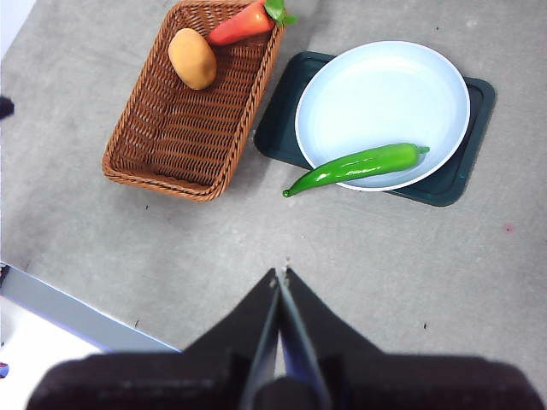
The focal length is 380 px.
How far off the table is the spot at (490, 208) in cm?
0 centimeters.
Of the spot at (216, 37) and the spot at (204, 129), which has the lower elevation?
The spot at (204, 129).
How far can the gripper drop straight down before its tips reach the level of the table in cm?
31 centimeters.
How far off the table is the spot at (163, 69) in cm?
5 centimeters.
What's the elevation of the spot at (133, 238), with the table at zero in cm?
0 centimeters.
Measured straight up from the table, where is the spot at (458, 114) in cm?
2 centimeters.
